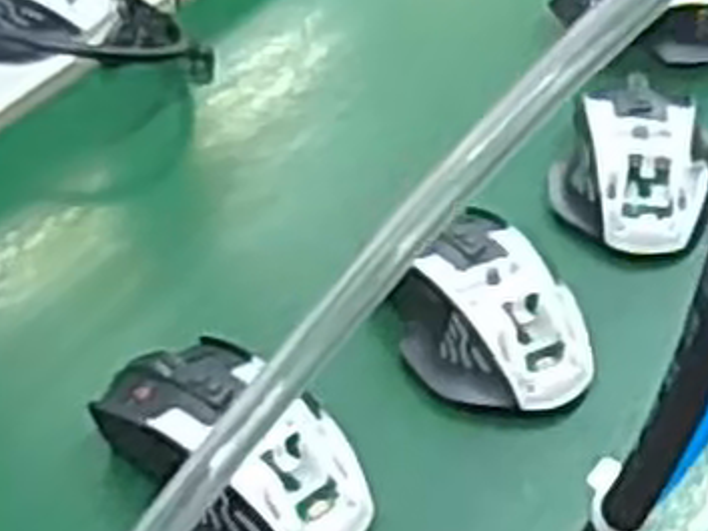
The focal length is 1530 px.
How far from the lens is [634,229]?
0.685 metres

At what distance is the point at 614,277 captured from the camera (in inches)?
26.66

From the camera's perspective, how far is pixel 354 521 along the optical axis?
0.565 metres

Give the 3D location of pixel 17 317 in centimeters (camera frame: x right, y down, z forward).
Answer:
(-14.5, 2.3, 68.2)

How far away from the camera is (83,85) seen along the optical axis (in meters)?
0.811

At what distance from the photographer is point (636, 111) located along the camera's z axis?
0.709 m

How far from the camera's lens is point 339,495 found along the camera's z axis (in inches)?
22.40

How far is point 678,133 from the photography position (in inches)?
27.54

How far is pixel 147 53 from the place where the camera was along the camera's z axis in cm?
78.7

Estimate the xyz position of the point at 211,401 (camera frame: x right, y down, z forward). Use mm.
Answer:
(-52, 50, 568)

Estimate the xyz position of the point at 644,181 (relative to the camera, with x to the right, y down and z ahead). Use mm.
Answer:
(133, -39, 690)

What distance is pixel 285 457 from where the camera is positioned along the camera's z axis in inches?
22.32
